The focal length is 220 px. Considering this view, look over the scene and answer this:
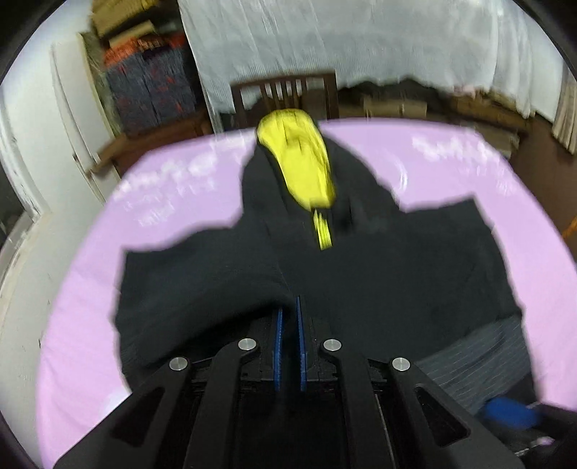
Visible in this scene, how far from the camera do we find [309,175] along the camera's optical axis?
0.26m

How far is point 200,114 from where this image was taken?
2.941ft

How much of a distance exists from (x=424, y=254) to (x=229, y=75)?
910 mm

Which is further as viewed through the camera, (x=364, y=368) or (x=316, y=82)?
(x=316, y=82)

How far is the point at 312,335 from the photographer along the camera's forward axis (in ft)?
0.30

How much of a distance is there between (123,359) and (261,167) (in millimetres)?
278

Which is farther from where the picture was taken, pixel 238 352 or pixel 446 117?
pixel 446 117

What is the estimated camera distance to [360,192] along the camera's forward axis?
239 mm

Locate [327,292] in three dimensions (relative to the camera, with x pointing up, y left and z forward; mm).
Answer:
(-36, -29, 168)

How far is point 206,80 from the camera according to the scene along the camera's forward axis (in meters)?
0.67

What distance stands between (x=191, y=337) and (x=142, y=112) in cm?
132.1

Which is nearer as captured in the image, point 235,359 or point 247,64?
point 235,359

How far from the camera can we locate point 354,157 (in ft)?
0.96

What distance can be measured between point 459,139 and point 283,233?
48.5 cm

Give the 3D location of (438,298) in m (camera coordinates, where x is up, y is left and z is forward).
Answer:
(-0.046, -0.129, 0.158)

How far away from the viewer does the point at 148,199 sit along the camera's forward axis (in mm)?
317

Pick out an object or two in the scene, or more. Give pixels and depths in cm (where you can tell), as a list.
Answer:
- wooden chair (285, 90): 60.3 cm
- black hoodie (379, 274): 18.0 cm
- white hanging sheet (361, 43)
- lilac table (79, 325)

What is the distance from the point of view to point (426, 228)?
202 millimetres
